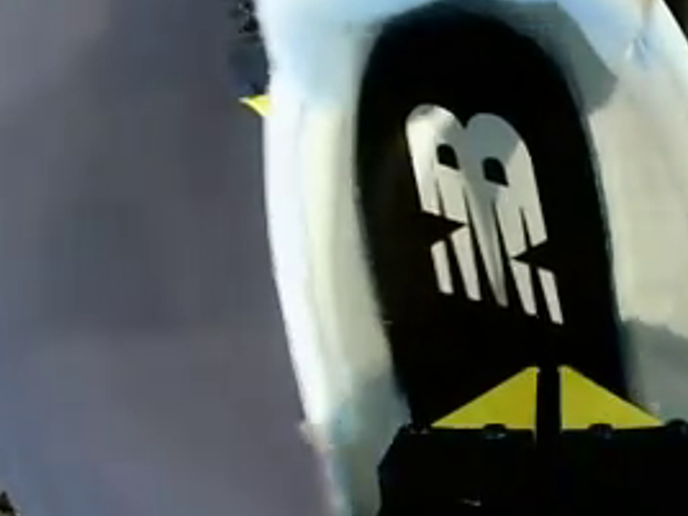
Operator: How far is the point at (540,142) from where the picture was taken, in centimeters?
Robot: The depth of the point at (540,142) is 10.9 cm.
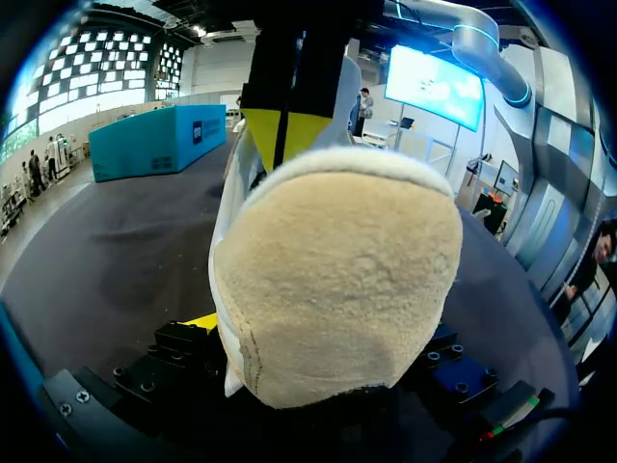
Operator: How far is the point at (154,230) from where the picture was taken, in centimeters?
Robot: The depth of the point at (154,230) is 18.7 cm.
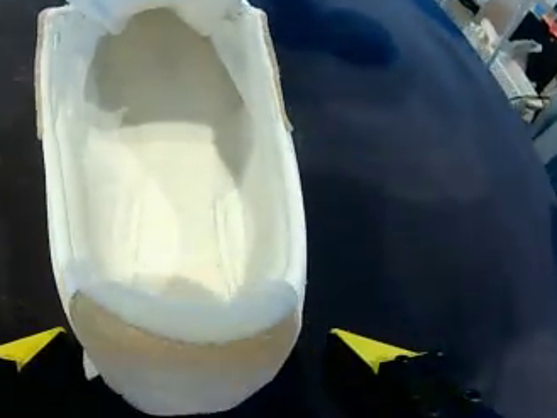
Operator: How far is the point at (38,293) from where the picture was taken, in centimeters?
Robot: The depth of the point at (38,293) is 14.9 cm.
